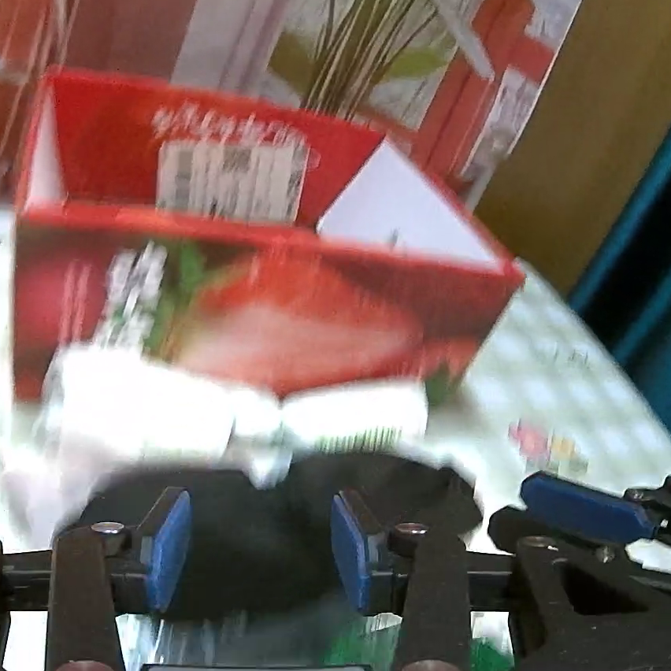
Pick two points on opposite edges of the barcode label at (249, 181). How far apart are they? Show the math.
Actual span ≈ 12.5 cm
Endpoints: (157, 179), (302, 183)
Apparent span = √((302 − 157)² + (183 − 179)²) = 145 px
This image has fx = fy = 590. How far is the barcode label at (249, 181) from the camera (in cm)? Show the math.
Distance from the camera = focal length × actual span / apparent span = 590 × 12.5 / 145 = 50.9 cm
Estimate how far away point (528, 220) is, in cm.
70.4
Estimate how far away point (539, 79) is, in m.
0.535
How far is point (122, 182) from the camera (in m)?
0.461
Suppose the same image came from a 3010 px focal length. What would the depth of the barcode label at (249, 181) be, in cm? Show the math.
Distance from the camera = focal length × actual span / apparent span = 3010 × 12.5 / 145 = 259.5 cm
